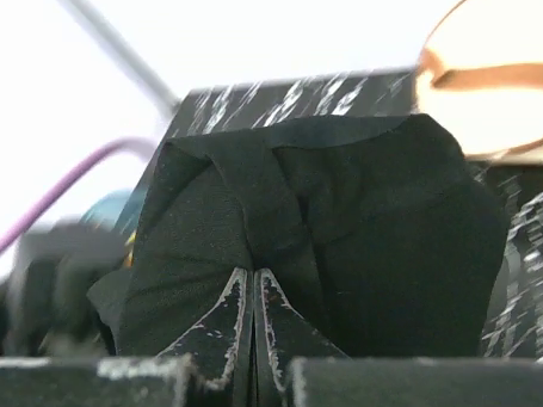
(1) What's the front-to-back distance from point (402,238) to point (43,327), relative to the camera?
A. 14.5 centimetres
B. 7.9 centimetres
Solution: A. 14.5 centimetres
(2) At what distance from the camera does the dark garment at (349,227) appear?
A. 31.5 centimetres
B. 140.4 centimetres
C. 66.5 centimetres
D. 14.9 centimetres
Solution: D. 14.9 centimetres
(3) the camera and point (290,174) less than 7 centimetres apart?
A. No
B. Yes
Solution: A. No
